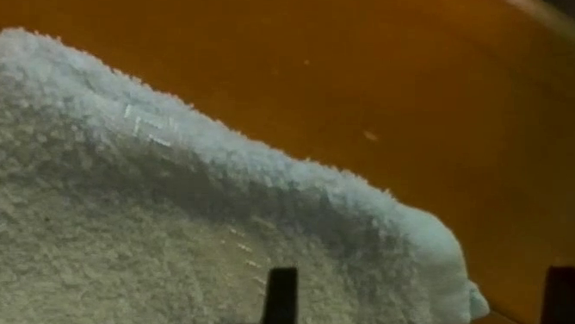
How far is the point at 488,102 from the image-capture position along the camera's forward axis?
195mm

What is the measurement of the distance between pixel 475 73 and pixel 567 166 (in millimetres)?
42

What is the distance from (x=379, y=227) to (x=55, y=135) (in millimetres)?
98

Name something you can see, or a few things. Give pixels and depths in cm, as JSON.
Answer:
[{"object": "white towel", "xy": [99, 250], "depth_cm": 20.2}]

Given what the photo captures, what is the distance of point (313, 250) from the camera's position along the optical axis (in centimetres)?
19.2

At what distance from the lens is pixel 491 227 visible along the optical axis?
0.202 m

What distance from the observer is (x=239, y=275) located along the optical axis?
0.661 ft

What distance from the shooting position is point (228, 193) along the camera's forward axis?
19.0 centimetres

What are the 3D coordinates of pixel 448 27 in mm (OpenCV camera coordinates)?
(48, -40, 192)

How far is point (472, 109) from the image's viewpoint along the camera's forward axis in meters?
0.196

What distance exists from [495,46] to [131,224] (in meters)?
0.124

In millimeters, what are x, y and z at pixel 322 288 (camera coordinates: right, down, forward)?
(11, 40, 195)

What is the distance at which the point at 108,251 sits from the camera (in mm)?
202

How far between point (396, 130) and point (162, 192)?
0.245 feet

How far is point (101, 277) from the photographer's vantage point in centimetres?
20.4
